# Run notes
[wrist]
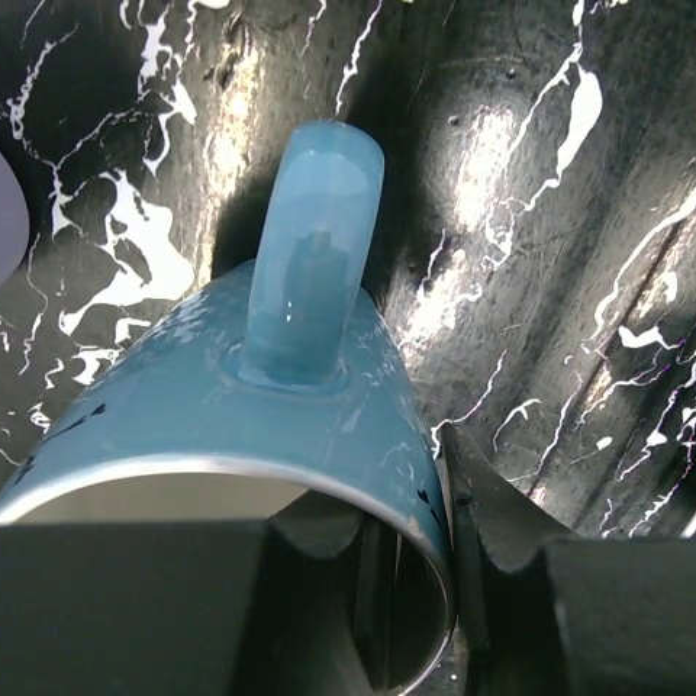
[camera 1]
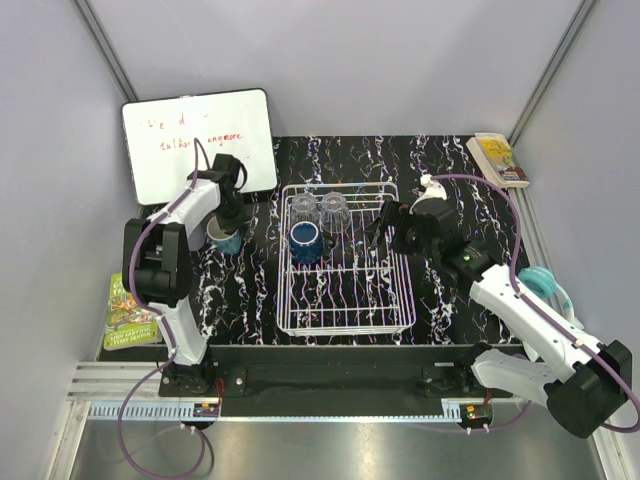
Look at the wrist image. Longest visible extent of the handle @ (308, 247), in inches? 1.6in
